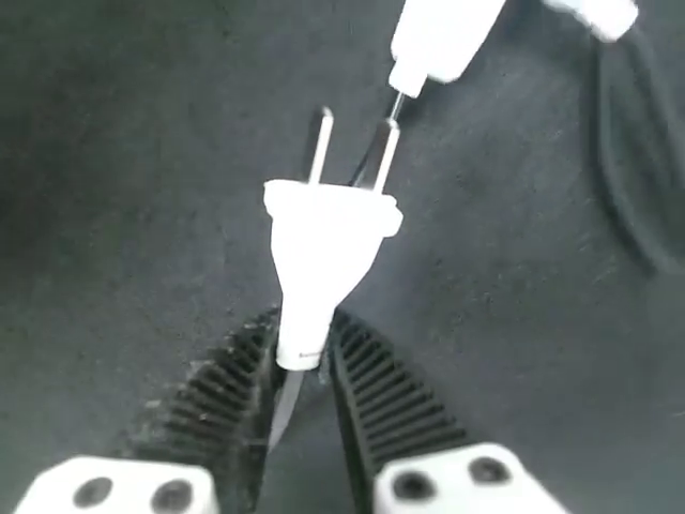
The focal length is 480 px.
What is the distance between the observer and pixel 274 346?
0.387 ft

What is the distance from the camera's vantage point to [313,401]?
0.657ft

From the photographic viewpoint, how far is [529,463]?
224mm

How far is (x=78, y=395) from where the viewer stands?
188 millimetres

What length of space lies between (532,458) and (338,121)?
0.176m

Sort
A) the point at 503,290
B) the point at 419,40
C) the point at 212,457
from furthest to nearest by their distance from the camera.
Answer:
the point at 503,290
the point at 419,40
the point at 212,457

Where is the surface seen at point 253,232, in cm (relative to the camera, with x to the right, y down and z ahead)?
(-3.0, -0.6, 17.4)

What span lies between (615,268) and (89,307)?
0.203 m

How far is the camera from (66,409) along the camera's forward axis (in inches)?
7.44

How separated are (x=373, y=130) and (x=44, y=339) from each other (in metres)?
0.141

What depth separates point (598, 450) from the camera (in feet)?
0.745

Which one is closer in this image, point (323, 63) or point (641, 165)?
point (323, 63)

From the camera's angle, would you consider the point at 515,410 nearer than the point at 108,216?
No

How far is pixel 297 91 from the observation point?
160 mm

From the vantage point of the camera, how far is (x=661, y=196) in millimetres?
188

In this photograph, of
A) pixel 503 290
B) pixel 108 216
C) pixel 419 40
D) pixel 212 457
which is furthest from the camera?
pixel 503 290

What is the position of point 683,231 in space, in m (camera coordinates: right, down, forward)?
(0.139, -0.007, 0.195)

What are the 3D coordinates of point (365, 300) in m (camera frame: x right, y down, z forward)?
(0.011, 0.019, 0.188)

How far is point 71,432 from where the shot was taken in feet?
0.631

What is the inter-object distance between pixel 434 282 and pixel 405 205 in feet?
0.110

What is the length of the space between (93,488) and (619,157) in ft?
0.626

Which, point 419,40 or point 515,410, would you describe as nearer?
point 419,40
